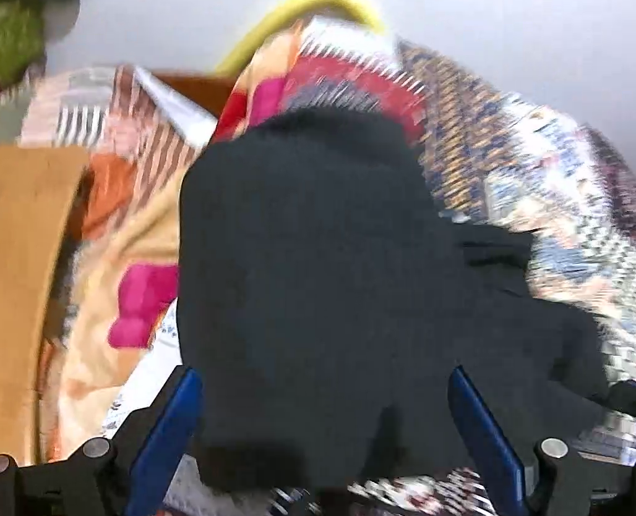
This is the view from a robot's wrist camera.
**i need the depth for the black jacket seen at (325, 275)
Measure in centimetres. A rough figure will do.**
About 20 cm

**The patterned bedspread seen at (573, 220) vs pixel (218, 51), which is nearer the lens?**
The patterned bedspread seen at (573, 220)

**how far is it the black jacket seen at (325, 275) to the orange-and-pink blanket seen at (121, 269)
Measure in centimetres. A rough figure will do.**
About 23 cm

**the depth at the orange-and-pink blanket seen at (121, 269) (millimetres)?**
About 329 mm

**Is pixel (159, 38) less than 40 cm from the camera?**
No

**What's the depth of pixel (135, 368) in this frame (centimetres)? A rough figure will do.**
About 25 cm

